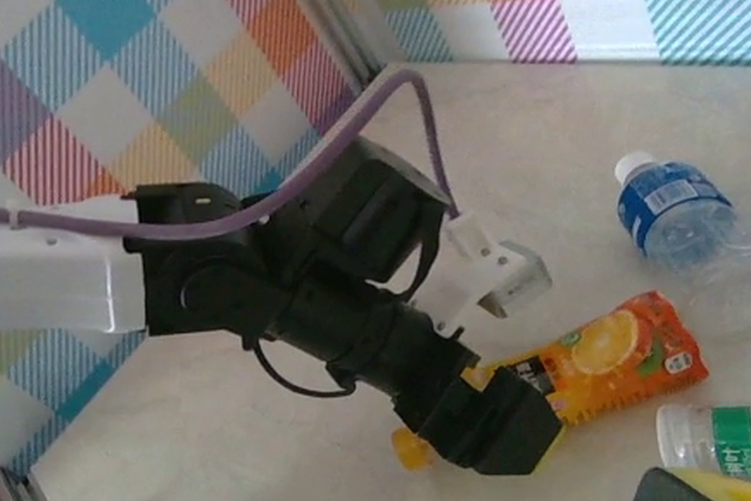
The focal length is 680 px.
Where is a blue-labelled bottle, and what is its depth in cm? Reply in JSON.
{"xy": [672, 202], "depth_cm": 46.1}
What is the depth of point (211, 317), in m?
0.348
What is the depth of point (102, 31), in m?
0.780
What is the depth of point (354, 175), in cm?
34.4
